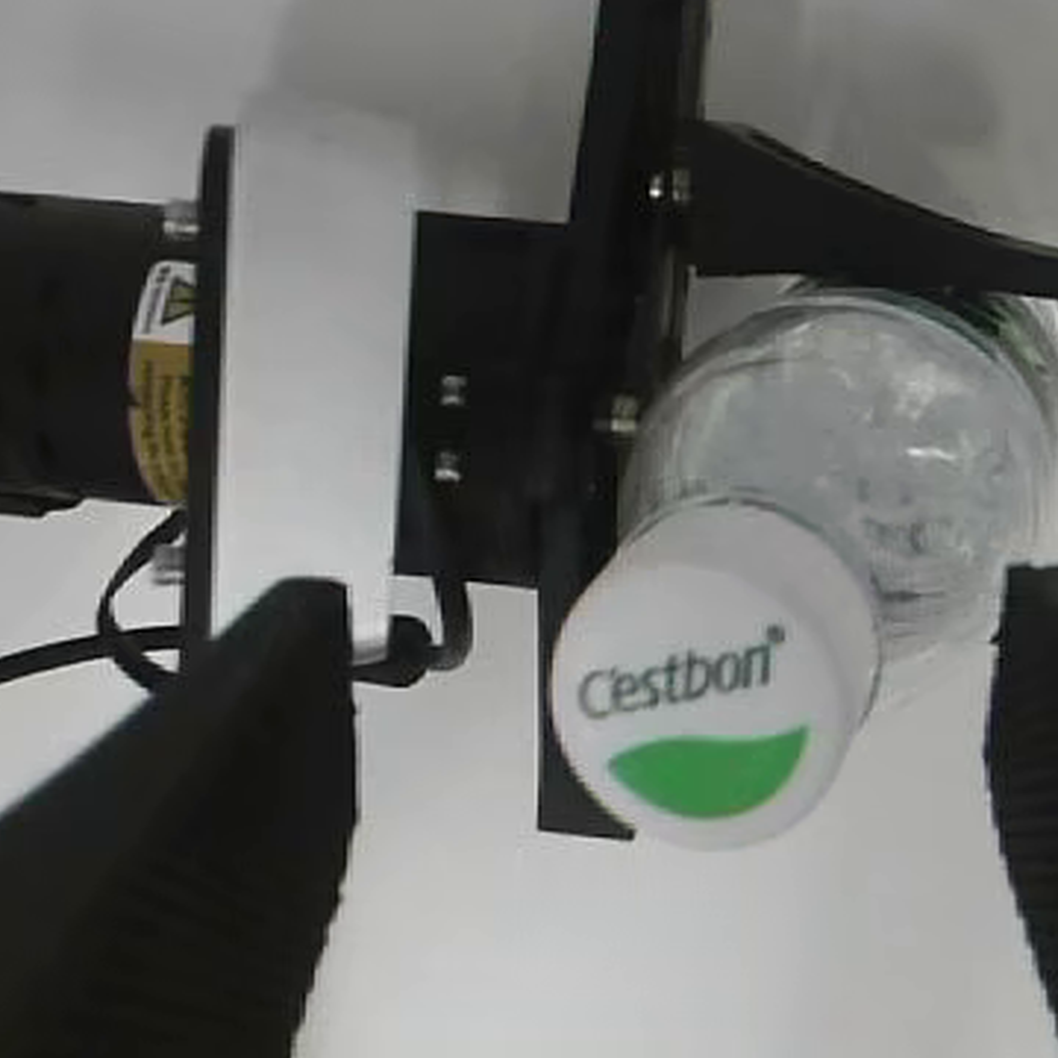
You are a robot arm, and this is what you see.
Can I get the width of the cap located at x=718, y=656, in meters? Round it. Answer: 0.03 m
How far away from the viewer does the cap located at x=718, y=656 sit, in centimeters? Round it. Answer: 14 cm
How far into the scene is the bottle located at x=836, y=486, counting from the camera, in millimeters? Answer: 185 mm
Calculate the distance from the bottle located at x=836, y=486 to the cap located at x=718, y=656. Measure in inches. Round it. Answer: 2 in
